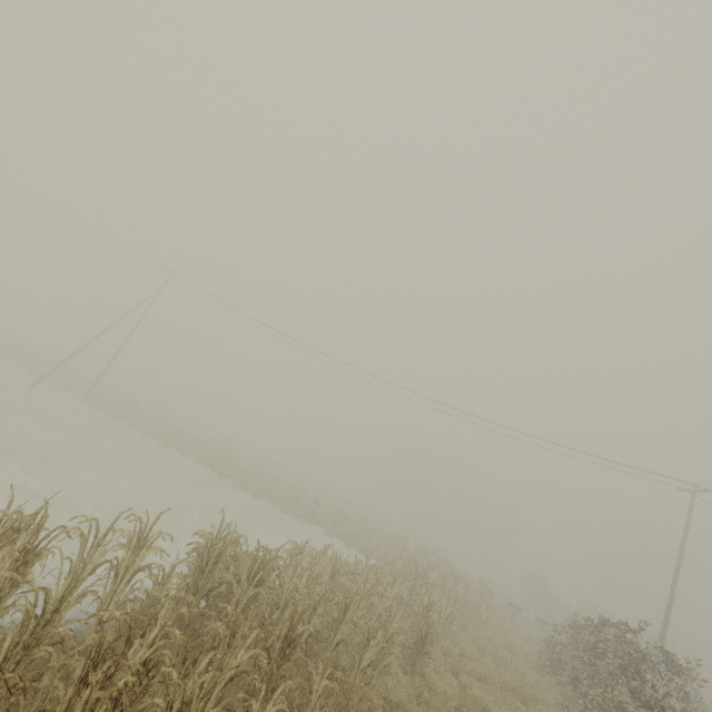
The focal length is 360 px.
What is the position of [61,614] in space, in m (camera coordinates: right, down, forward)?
(-3.37, 2.96, 4.07)

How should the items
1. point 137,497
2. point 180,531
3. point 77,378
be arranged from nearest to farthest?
point 180,531, point 137,497, point 77,378

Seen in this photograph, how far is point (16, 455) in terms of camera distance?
12.8 metres

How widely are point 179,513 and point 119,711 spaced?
1313 centimetres

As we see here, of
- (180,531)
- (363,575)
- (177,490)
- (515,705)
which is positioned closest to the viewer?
(515,705)

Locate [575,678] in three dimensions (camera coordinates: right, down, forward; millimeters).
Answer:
(7932, 11627, 12852)

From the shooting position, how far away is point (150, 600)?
6043 mm

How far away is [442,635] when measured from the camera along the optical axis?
13.2m

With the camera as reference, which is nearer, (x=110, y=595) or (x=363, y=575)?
(x=110, y=595)

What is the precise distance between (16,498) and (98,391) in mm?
23494

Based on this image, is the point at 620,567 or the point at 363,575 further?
the point at 620,567

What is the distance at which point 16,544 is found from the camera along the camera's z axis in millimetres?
4230

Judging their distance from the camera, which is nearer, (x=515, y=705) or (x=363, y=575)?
(x=515, y=705)

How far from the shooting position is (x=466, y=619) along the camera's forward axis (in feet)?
56.1

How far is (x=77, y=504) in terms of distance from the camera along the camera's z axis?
1150 centimetres

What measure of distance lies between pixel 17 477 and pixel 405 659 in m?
12.9
